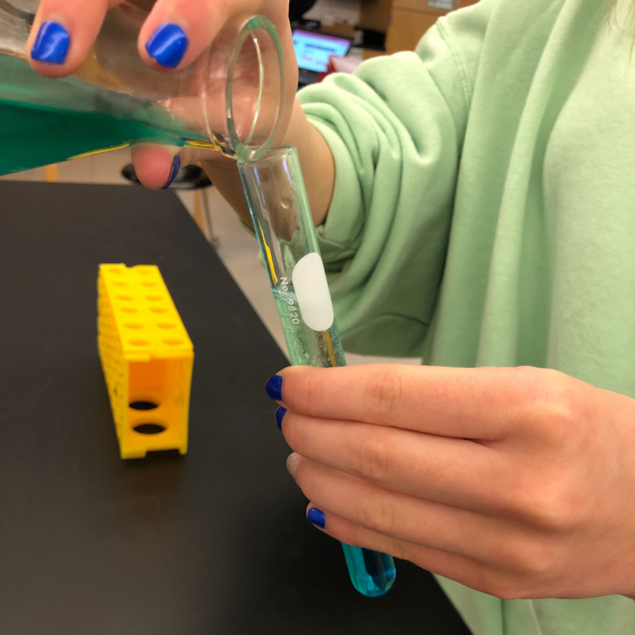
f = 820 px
What is the distance between the camera and pixel (513, 505)? (Unit: millimetres) A rough figure will do.
Approximately 248 mm
From the viewpoint of this shot, is pixel (420, 99) under 670 mm away? Yes or no?
Yes
Distance of the glass test tube located at (305, 300) from the lens? (Unit: millimetres) A rough figure will do.
Approximately 261 mm
Which one is less deep in the scene, pixel (510, 337) or pixel (64, 111)?
Pixel (64, 111)
